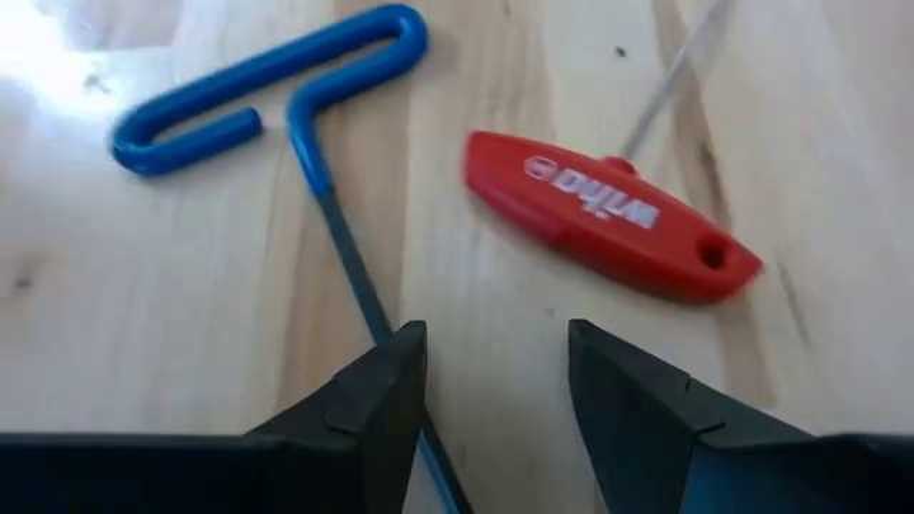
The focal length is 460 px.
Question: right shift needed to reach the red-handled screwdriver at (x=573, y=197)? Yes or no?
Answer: yes

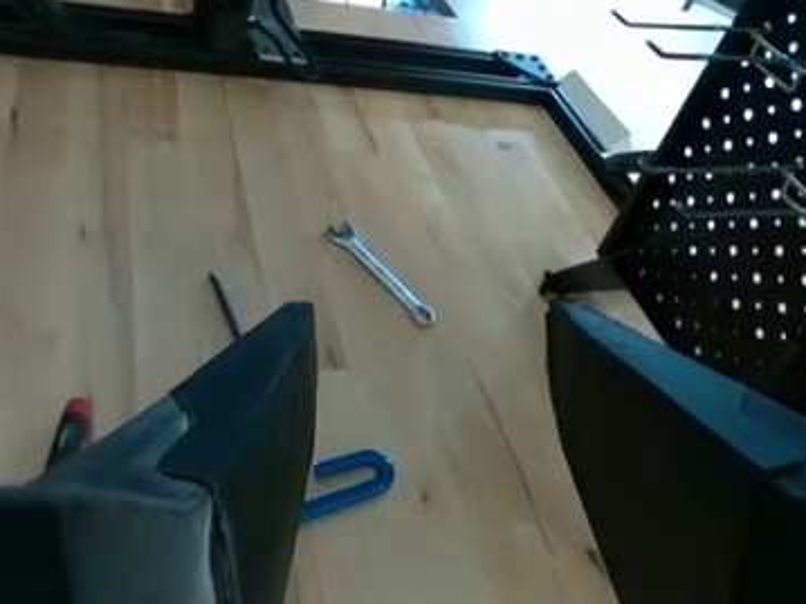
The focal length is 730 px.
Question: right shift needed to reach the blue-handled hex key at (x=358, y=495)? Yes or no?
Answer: no

